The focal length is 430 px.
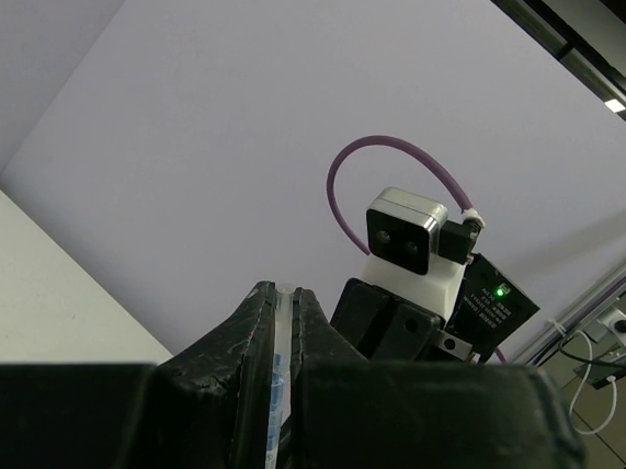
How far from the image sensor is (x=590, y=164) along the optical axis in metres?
0.737

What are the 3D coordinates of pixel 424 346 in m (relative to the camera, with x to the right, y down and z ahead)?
(0.058, 0.059, 0.225)

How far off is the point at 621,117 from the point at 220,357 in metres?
0.859

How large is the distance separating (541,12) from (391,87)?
2.698 metres

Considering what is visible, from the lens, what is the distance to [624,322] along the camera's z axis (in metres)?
0.733

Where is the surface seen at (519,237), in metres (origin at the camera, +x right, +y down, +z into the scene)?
(0.363, 0.005, 0.765)

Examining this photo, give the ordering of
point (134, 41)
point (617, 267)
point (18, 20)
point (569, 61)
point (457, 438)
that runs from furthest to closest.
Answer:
point (569, 61) → point (134, 41) → point (617, 267) → point (18, 20) → point (457, 438)

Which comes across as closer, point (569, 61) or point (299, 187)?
point (299, 187)

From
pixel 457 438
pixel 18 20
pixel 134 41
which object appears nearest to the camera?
pixel 457 438

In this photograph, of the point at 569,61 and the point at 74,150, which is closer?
the point at 74,150

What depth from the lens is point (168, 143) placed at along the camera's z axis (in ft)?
2.727

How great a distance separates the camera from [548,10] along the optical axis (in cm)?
280.4

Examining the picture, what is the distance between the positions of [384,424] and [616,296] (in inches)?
34.80

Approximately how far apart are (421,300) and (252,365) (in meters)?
0.186

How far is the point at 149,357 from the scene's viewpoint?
77.3 centimetres

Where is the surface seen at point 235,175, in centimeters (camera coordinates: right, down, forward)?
(-14.9, -11.1, 82.2)

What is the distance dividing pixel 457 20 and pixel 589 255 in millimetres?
464

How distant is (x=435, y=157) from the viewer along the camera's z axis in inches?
30.31

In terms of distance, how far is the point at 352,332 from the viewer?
0.239 metres

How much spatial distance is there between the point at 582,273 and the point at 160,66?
0.858 meters

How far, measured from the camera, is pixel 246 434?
6.8cm

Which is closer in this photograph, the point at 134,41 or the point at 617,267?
the point at 617,267

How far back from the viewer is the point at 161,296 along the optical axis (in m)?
0.863
